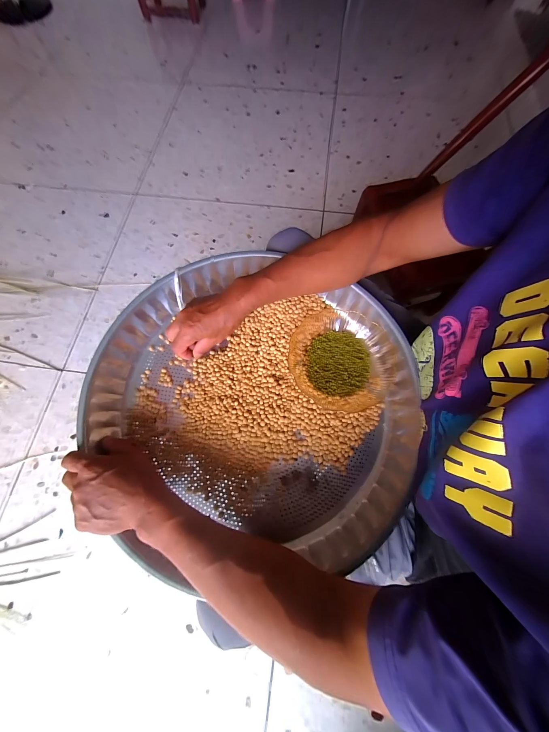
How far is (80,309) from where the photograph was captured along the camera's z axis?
38.84 inches

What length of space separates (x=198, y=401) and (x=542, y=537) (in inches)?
15.71

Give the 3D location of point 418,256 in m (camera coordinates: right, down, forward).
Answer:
(0.200, -0.153, 0.332)

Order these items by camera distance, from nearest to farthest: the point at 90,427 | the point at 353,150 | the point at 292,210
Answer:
the point at 90,427
the point at 292,210
the point at 353,150

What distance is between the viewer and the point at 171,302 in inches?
17.16

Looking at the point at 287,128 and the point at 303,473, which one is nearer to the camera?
the point at 303,473

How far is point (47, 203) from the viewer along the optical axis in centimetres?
118.1

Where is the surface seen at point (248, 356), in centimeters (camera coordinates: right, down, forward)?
(-4.6, -1.7, 42.4)

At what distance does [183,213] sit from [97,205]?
0.432 meters

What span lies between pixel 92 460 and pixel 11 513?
0.844 metres

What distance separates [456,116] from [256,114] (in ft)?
3.653

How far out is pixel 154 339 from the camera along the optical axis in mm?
440

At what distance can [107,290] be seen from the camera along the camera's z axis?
1.005 metres

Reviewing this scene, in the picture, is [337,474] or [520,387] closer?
[520,387]

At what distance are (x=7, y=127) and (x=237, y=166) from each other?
1.336 metres

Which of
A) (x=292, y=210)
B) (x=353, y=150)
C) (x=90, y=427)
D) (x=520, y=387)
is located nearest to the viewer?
(x=520, y=387)

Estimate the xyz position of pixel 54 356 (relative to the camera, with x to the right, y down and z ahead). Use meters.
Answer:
(-0.850, -0.035, 0.921)

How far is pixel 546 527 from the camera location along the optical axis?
163 millimetres

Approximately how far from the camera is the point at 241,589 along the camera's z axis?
24.9 centimetres

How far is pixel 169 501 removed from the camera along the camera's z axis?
30.3 cm

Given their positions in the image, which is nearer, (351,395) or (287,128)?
(351,395)

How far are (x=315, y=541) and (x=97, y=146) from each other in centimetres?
206.3

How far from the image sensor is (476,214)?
247 millimetres
